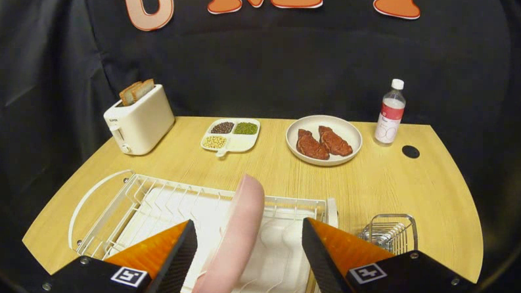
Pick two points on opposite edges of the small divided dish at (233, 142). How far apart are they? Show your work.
Physical size ≈ 16.0 cm
Edges: (202, 138), (258, 135)
Size in pixels = √((258 - 202)² + (138 - 135)²) = 56 px
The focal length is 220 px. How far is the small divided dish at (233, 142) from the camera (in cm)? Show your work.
Distance from the camera = focal length × physical size / size in pixels = 220 × 16.0 / 56 = 62.9 cm
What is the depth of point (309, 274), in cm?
24.8
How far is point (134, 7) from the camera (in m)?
0.604
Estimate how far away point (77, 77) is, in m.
0.712
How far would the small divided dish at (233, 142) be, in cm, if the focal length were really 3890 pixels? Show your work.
Distance from the camera = focal length × physical size / size in pixels = 3890 × 16.0 / 56 = 1111.4 cm
